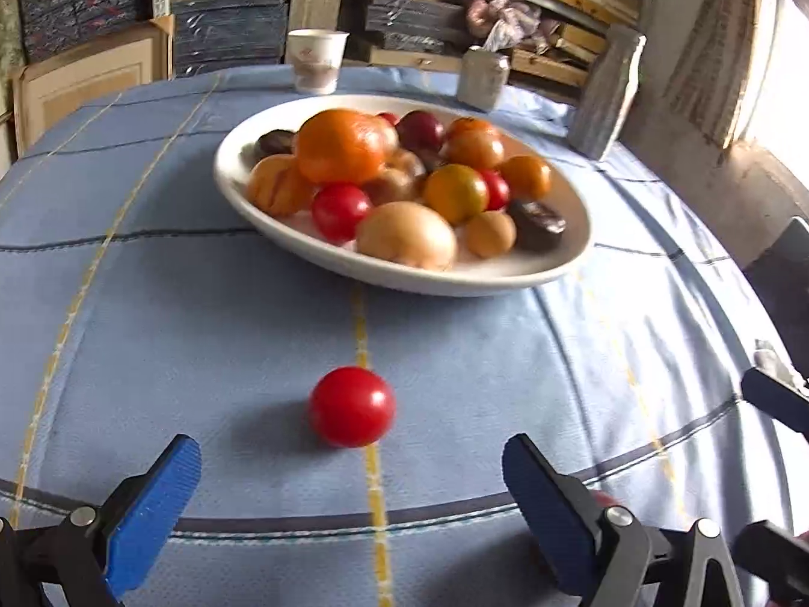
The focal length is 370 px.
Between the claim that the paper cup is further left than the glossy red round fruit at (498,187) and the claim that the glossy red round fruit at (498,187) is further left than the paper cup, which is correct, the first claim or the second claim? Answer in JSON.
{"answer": "the first claim"}
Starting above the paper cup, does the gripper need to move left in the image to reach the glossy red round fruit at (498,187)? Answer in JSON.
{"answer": "no"}
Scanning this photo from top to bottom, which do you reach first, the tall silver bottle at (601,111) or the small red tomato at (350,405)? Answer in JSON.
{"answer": "the tall silver bottle"}
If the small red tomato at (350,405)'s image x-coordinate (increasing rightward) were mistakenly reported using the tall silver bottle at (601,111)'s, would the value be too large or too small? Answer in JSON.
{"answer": "too large"}
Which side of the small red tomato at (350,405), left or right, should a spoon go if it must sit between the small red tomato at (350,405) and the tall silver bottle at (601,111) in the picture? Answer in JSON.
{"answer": "right"}
